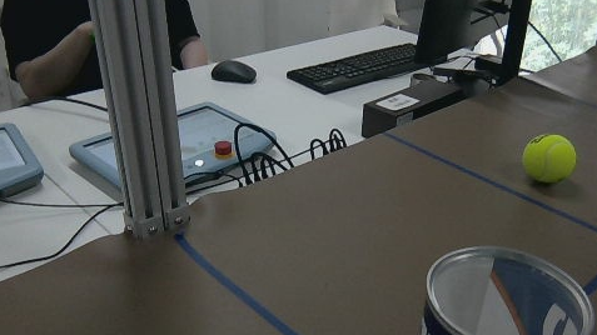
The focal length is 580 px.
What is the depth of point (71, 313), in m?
0.604
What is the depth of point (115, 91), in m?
0.571
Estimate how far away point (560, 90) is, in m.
1.333
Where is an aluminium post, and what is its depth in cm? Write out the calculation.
Pixel: (137, 69)
Opposite edges: (102, 72), (170, 64)
Size in pixels = sqrt((170 - 102)**2 + (72 - 64)**2) = 68 px
Physical size ~ 6.6 cm
Depth = focal length * physical size / size in pixels = 580 * 6.6 / 68 = 56.3 cm
